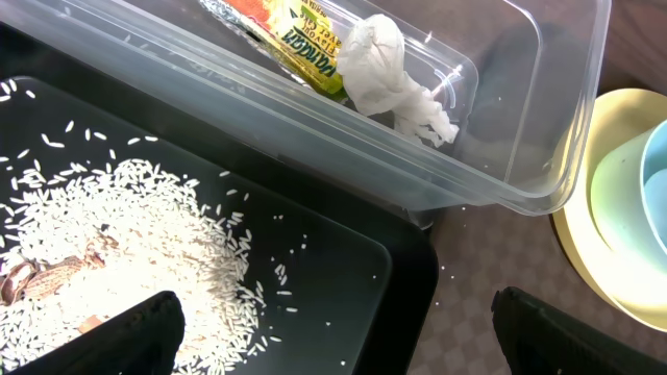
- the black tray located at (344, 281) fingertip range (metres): 0.116
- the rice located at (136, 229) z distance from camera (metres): 0.186
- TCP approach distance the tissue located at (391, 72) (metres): 0.124
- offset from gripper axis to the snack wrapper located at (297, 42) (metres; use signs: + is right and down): [-0.024, -0.061]
